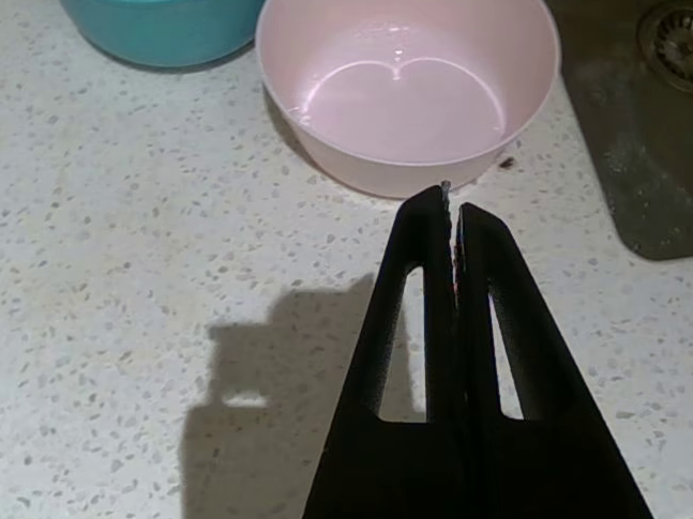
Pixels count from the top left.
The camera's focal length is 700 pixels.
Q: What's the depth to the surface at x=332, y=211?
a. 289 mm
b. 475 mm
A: a
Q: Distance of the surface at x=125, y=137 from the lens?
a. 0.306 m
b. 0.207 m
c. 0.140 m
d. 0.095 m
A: a
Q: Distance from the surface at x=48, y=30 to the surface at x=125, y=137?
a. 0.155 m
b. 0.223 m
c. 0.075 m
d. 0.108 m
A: c
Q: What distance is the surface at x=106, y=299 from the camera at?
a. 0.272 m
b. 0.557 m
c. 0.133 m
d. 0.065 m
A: a
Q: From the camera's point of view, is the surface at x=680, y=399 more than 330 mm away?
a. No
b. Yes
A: a
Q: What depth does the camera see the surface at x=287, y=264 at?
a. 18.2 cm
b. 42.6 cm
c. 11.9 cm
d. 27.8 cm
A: d
